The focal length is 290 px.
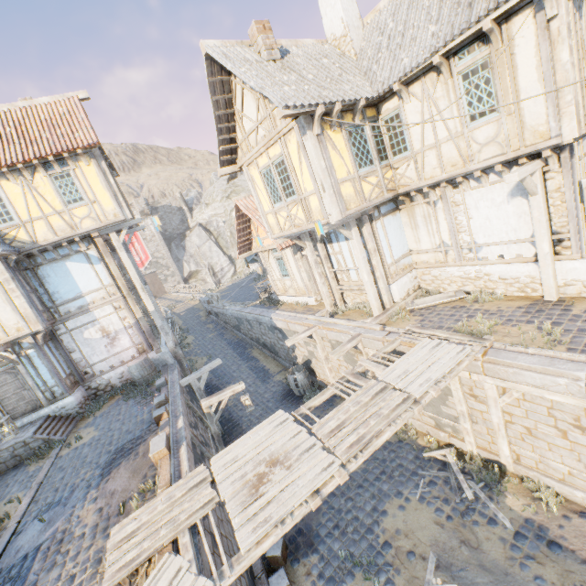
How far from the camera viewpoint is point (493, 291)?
373 inches

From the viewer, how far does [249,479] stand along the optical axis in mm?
5699

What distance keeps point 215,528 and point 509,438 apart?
703cm

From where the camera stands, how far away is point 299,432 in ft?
21.0

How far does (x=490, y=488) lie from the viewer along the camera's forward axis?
7332mm

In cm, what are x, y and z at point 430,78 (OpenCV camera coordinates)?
(373, -582, 794)

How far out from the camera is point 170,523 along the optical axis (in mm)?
5426

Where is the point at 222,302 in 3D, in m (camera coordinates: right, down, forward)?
(-5.78, 0.79, 24.19)

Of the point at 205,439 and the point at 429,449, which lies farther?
the point at 205,439

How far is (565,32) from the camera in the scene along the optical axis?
589 cm

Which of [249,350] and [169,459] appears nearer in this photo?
[169,459]

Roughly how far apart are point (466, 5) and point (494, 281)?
7223mm

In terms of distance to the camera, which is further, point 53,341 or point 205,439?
point 53,341

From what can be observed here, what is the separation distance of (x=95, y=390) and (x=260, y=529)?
473 inches

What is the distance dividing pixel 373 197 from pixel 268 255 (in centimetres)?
846

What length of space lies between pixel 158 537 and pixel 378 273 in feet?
30.0

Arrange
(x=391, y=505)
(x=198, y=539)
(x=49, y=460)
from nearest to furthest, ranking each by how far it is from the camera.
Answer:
(x=198, y=539), (x=391, y=505), (x=49, y=460)

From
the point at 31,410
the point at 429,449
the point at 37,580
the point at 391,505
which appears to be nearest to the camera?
the point at 37,580

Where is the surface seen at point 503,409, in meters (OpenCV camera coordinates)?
(5.03, 2.79, 7.01)

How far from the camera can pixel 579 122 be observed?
21.0ft

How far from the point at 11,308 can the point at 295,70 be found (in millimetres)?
13129

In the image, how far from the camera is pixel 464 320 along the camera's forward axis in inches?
329

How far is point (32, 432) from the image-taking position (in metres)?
10.6
